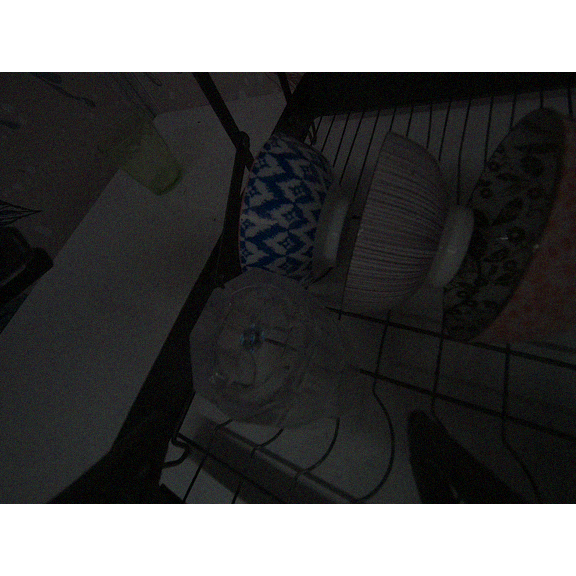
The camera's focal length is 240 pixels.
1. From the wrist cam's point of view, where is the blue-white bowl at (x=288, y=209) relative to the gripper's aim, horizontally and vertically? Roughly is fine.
Right: 0 cm / up: 6 cm.
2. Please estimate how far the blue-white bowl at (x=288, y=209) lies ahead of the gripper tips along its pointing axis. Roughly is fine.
9 cm.
